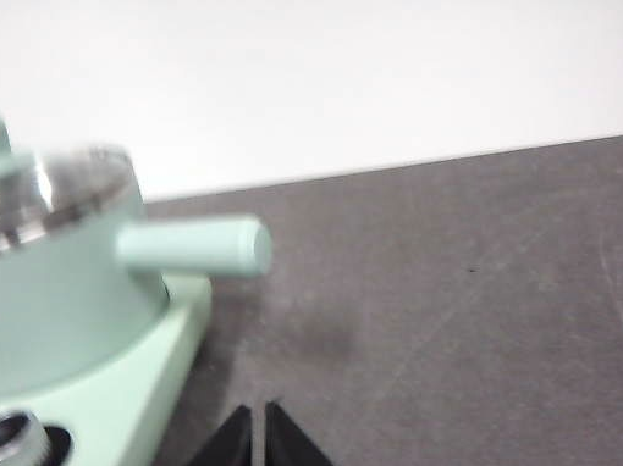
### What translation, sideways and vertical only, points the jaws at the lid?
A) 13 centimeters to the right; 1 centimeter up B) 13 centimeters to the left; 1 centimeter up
B

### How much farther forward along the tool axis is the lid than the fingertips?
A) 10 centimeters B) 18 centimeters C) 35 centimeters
B

